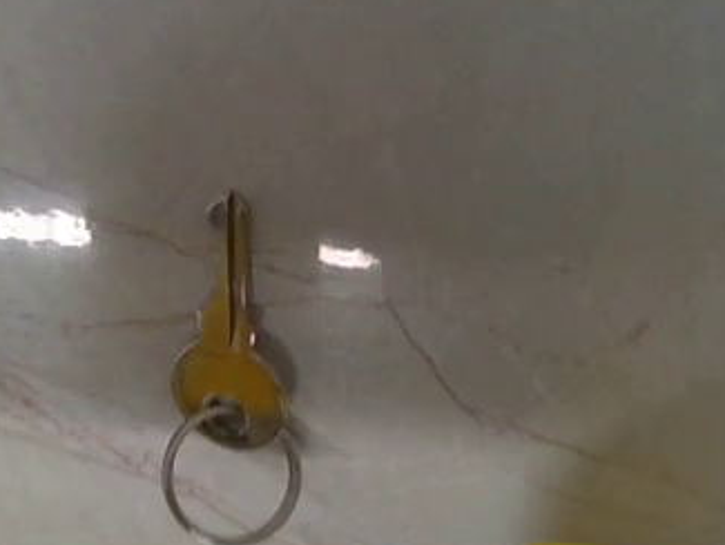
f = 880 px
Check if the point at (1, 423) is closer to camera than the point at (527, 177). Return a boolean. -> False
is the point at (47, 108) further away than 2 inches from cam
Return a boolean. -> True
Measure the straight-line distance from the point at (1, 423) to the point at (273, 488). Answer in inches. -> 1.4 inches
